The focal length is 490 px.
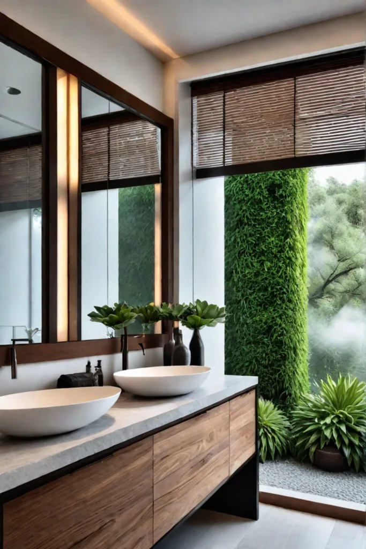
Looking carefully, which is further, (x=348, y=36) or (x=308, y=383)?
(x=308, y=383)

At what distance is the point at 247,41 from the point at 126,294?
5.78 feet

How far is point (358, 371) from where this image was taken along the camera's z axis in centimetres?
419

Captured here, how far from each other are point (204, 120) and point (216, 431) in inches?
83.3

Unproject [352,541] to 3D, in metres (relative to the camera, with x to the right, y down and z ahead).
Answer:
(0.85, 1.34, 2.47)

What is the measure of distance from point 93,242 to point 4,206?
0.60 meters

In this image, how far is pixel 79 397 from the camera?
1.77m

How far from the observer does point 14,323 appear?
2.04 metres

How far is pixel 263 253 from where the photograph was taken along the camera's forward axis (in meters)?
4.39

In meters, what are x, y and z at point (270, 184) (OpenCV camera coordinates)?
(0.78, -0.79, 4.34)

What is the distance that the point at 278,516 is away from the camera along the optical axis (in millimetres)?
2748

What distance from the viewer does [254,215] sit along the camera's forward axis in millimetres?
4418

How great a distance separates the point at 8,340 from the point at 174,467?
835mm

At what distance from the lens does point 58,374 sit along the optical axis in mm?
2248

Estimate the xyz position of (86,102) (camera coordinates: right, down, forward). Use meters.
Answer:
(-0.50, -0.90, 2.55)

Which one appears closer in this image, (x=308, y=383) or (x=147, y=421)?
(x=147, y=421)

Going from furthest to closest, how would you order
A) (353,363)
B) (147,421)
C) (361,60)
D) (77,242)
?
(353,363), (361,60), (77,242), (147,421)

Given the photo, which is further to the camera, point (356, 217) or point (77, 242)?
point (356, 217)

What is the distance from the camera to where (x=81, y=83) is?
2.52m

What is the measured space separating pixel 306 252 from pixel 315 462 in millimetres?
1725

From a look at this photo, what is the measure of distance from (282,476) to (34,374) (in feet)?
7.14

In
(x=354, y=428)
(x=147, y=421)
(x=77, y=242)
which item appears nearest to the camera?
(x=147, y=421)

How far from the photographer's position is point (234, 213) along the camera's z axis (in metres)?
4.50
